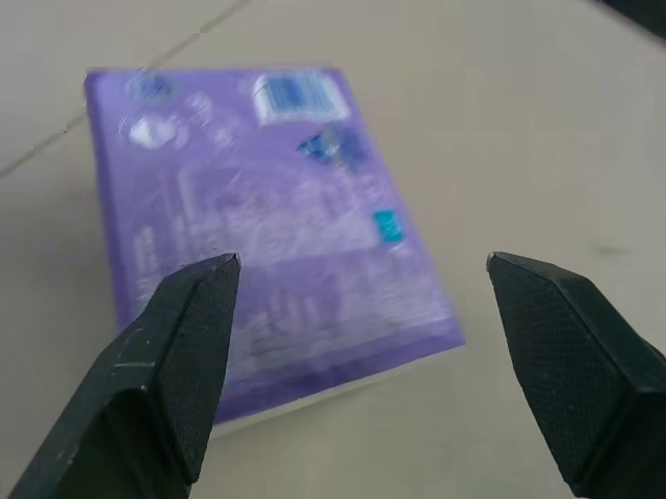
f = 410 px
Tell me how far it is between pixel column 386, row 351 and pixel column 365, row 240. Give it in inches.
~1.5 inches
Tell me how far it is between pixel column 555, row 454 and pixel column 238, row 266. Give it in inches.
~3.0 inches
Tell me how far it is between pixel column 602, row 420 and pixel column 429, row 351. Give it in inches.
~2.5 inches
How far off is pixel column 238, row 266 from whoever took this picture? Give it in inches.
~3.8 inches
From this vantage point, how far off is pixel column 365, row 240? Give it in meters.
~0.136 meters
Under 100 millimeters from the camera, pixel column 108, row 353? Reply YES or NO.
YES
